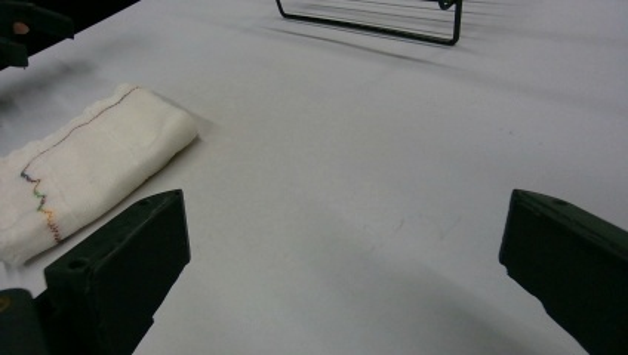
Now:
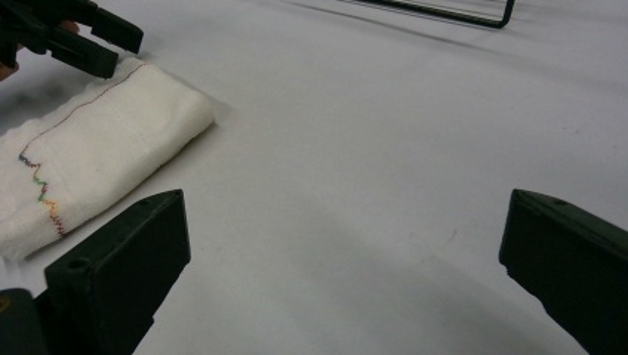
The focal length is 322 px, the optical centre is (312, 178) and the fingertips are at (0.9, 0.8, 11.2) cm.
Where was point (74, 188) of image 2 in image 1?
[70, 199]
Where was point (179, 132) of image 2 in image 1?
[166, 146]
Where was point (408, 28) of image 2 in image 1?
[372, 48]
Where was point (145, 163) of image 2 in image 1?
[135, 175]
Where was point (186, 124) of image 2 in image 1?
[172, 139]
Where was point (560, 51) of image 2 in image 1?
[502, 64]
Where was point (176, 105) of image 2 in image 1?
[163, 123]
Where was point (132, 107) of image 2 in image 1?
[124, 126]
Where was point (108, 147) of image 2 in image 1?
[102, 161]
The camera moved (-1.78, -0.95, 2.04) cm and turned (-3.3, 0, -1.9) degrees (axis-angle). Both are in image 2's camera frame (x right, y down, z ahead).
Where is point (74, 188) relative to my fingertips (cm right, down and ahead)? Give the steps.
Same point in image 1: (70, 199)
Lens distortion: small
Without the rotation = (70, 199) rotated by (3.3, 0, 1.9) degrees = (70, 172)
Shift in y = 172 − 188 = -16 px
Pixels from centre = 172 − 178 = -6 px
Depth = (focal length × move down − pixels from centre × move ahead) / shift = (322 × (-0.95) − (-6) × 2.04) / (-16) = (-305.9 − (-12.24)) / (-16) = -293.66 / (-16) = 18.4 cm
Right of the camera = (x − centre x) × depth / focal length = (74 − 312) × 18.4 / 322 = -13.6 cm
Down from the camera = (y − centre y) × depth / focal length = (188 − 178) × 18.4 / 322 = 0.6 cm
From the fingertips = (right, down, depth) − fingertips = (-13.6, 0.6, 18.4) − (0.9, 0.8, 11.2) = (-14.5, -0.2, 7.2) cm
Between the fingers? no
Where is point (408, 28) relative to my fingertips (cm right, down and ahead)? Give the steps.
Same point in image 1: (372, 48)
Lens distortion: small
Without the rotation = (372, 48) rotated by (3.3, 0, 1.9) degrees = (378, 28)
Shift in x = 378 − 408 = -30 px
Pixels from centre = 378 − 312 = 66 px
Depth = (focal length × move right − pixels from centre × move ahead) / shift = (322 × (-1.78) − 66 × 2.04) / (-30) = (-573.16 − 134.64) / (-30) = -707.8 / (-30) = 23.6 cm
Right of the camera = (x − centre x) × depth / focal length = (408 − 312) × 23.6 / 322 = 7.0 cm
Down from the camera = (y − centre y) × depth / focal length = (28 − 178) × 23.6 / 322 = -11.0 cm
From the fingertips = (right, down, depth) − fingertips = (7.0, -11.0, 23.6) − (0.9, 0.8, 11.2) = (6.1, -11.8, 12.4) cm
Between the fingers? no
